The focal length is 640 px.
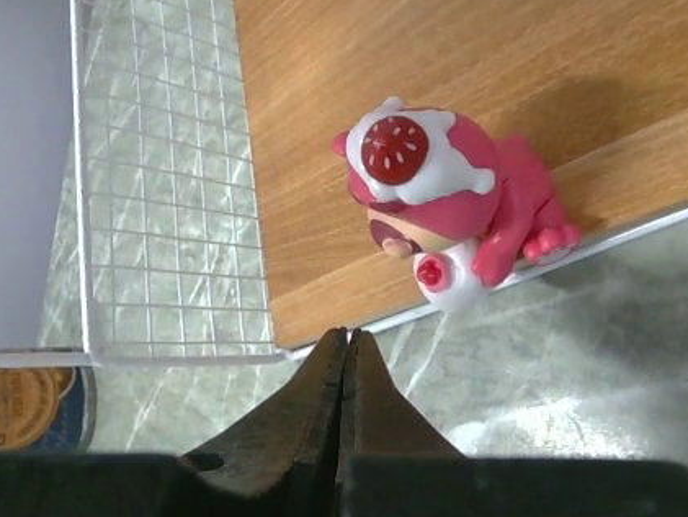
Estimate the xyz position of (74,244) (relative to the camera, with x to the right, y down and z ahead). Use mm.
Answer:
(-188, -10, 455)

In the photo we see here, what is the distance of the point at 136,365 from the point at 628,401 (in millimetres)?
152

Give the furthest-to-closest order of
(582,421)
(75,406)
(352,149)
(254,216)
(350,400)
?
(75,406), (254,216), (582,421), (352,149), (350,400)

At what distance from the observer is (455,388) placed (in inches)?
7.90

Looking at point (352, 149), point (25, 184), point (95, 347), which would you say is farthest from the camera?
point (25, 184)

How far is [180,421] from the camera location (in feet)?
1.077

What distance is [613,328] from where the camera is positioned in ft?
0.539

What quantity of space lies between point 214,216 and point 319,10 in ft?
0.380

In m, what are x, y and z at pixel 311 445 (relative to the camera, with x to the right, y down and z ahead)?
(-0.004, 0.024, 0.082)

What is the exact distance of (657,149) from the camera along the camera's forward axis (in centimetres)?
14.7

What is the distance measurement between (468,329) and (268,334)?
0.106 meters

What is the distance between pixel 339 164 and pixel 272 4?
0.289 ft

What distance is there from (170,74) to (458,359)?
250 mm

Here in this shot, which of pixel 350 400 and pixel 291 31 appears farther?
pixel 291 31

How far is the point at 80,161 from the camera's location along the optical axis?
22.3 centimetres

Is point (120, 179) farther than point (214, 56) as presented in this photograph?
Yes

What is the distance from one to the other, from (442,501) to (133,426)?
0.366 meters

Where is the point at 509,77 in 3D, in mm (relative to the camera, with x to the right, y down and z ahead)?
(46, -51, 179)

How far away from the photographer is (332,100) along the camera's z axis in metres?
0.236

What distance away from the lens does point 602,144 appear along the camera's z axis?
0.515 ft

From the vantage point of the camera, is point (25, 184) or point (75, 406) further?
point (25, 184)

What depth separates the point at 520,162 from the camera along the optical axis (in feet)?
0.491

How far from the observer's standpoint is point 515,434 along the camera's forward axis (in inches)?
7.22
